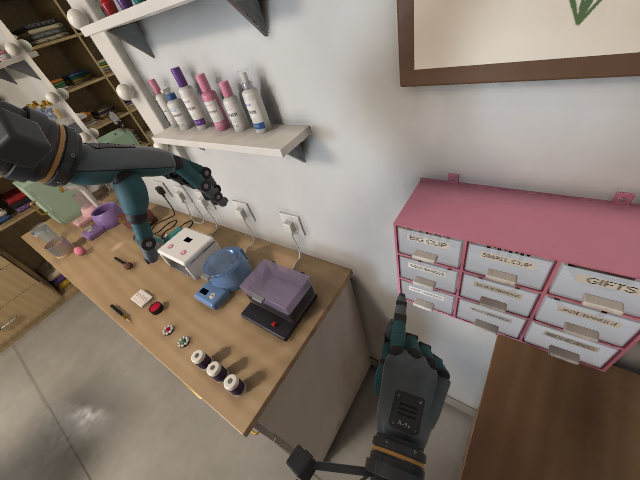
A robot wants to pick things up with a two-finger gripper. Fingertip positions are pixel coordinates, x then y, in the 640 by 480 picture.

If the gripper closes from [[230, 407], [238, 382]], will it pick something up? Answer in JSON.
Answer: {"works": false, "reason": "finger_hits_object"}

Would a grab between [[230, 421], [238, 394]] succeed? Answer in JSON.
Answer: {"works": false, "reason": "finger_hits_object"}

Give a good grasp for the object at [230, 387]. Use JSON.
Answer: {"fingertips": [[227, 396], [243, 376]]}

